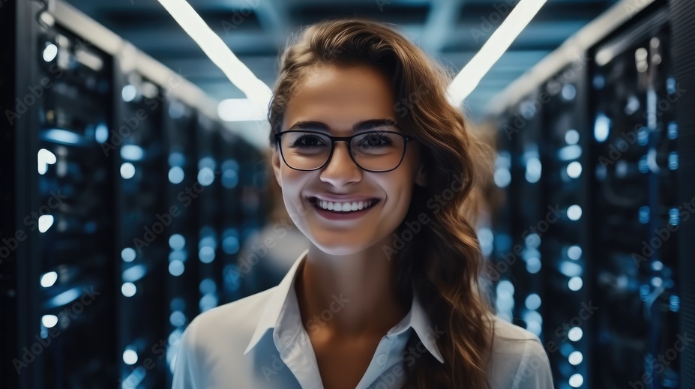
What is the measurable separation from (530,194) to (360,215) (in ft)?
11.5

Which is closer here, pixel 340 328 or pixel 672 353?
pixel 340 328

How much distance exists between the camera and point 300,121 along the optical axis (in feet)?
3.46

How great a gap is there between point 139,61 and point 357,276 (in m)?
2.81

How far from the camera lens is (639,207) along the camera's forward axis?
2.42m

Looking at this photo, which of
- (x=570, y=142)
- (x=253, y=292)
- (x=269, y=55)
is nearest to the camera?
(x=570, y=142)

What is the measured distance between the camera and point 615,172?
8.98 ft

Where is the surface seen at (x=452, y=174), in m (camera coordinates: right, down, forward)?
(0.28, -0.05, 1.16)

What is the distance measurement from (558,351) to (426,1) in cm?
304

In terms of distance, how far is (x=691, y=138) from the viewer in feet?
5.61

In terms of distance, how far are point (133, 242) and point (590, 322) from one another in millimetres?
3356

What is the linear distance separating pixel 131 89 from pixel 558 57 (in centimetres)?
327

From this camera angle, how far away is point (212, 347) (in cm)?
117

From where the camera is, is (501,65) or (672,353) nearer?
(672,353)

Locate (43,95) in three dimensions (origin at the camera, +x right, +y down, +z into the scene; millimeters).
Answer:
(-1426, -464, 1997)

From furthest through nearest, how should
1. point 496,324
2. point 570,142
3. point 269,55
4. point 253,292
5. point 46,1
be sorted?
point 253,292
point 269,55
point 570,142
point 46,1
point 496,324

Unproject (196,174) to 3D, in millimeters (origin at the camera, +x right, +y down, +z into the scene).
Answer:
(-1621, -215, 4564)

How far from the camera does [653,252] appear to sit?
223cm

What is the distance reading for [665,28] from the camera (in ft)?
7.01

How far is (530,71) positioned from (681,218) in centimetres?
275

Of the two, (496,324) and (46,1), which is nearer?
(496,324)

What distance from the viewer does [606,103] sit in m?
2.86

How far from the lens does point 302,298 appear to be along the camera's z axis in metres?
1.27
